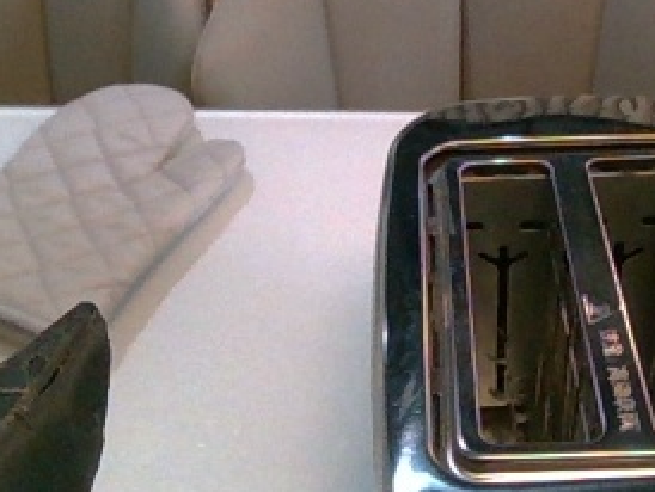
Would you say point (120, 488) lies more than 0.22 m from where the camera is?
yep

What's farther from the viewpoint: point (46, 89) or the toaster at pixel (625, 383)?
point (46, 89)

